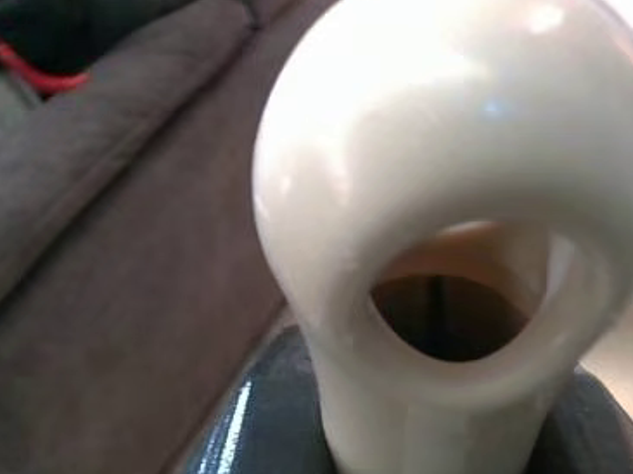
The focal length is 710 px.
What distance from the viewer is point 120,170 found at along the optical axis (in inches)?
34.55

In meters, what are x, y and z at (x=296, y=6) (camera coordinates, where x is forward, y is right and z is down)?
(1.086, -0.029, -0.341)

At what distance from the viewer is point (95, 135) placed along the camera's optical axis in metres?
0.867

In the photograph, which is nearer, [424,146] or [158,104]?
[424,146]

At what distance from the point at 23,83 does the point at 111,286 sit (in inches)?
12.36

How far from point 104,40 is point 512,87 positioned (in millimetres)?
1006

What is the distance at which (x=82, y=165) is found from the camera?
33.62 inches

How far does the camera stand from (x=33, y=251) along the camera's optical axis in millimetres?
829

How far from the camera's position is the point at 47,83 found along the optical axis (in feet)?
2.982

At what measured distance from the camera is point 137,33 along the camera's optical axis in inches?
38.21

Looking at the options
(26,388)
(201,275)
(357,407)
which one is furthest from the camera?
(201,275)

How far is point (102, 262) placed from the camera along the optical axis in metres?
0.869

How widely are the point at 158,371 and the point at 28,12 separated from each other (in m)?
0.473

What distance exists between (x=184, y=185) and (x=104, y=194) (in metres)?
0.107

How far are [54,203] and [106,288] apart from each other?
11.6 centimetres

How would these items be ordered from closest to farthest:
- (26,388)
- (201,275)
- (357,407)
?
(357,407)
(26,388)
(201,275)

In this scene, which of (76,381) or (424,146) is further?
(76,381)

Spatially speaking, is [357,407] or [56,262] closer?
[357,407]

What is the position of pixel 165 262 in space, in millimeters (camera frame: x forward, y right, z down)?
(925, -195, 34)

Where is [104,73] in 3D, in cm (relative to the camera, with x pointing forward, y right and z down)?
(91.9, -26.4, -20.2)

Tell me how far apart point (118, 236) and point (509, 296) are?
0.855 m

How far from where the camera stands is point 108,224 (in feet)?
2.852

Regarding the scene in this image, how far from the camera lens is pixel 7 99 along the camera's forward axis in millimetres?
978
